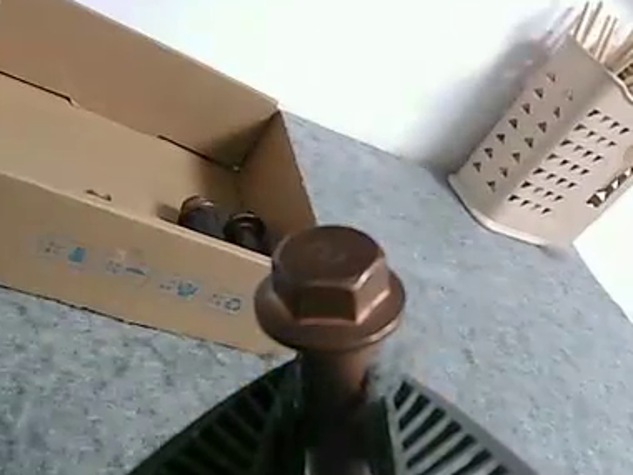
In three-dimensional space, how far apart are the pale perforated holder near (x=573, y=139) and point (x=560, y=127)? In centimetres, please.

about 1.5 centimetres

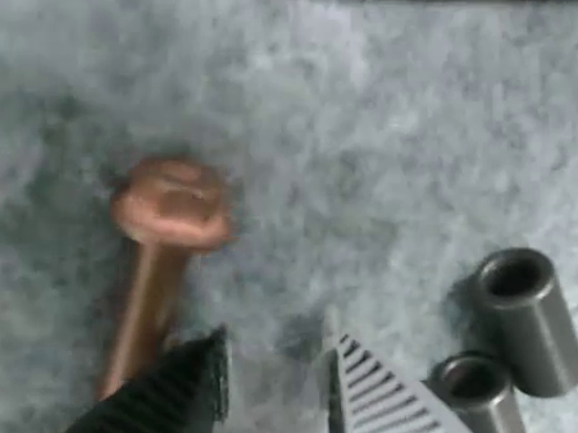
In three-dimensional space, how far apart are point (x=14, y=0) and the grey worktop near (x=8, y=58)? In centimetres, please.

about 0.9 centimetres

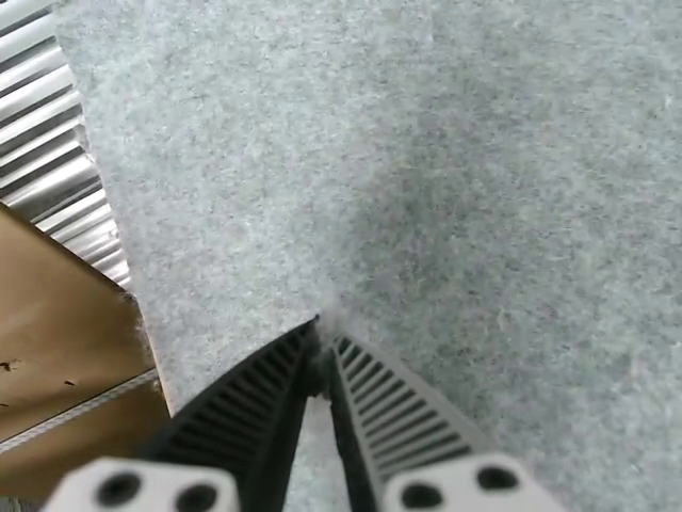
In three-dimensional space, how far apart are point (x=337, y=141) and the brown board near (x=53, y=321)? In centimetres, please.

about 43.5 centimetres

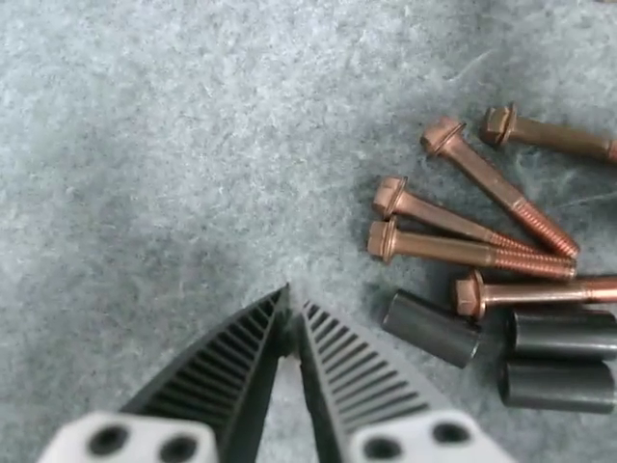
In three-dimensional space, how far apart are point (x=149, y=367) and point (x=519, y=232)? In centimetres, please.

about 16.8 centimetres

